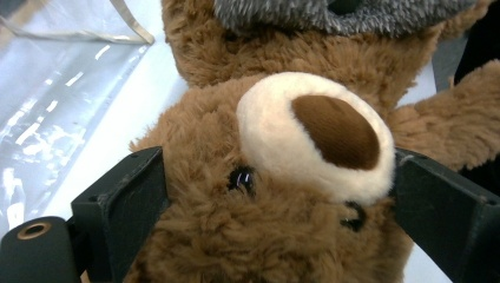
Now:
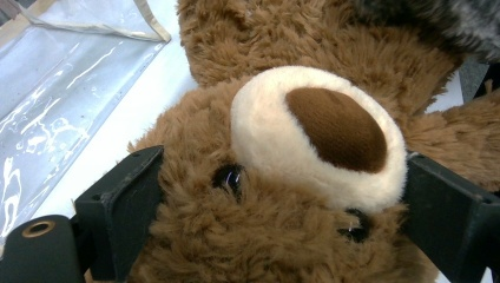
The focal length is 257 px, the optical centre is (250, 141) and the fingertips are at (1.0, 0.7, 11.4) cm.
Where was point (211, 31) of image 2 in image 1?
[201, 30]
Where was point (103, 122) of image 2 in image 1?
[96, 126]
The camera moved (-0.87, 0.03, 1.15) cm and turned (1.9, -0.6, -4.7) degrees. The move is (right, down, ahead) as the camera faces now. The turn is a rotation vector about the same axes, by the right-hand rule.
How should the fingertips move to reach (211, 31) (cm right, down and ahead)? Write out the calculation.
Same point in image 1: (201, 30)
Lens distortion: small
Without the rotation = (201, 30) rotated by (-1.9, 0.6, 4.7) degrees = (213, 37)
Parallax in y = 37 - 31 = 6 px, too small to triangulate
Estimated depth ≈ 15.4 cm
Right of the camera = (x - centre x) * depth / focal length = (211 - 250) * 15.4 / 257 = -2.3 cm
Down from the camera = (y - centre y) * depth / focal length = (31 - 141) * 15.4 / 257 = -6.6 cm
From the fingertips = (right, down, depth) - fingertips = (-2.3, -6.6, 15.4) - (1.0, 0.7, 11.4) = (-3.3, -7.3, 4.0) cm
Between the fingers? no
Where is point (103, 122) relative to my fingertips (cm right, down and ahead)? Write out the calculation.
Same point in image 1: (96, 126)
Lens distortion: small
Without the rotation = (96, 126) rotated by (-1.9, 0.6, 4.7) degrees = (101, 122)
Parallax in x = 101 - 103 = -2 px, too small to triangulate
Estimated depth ≈ 23.7 cm
Right of the camera ≈ -13.7 cm
Down from the camera ≈ -1.8 cm
From the fingertips = (right, down, depth) - fingertips = (-13.7, -1.8, 23.7) - (1.0, 0.7, 11.4) = (-14.7, -2.5, 12.3) cm
Between the fingers? no
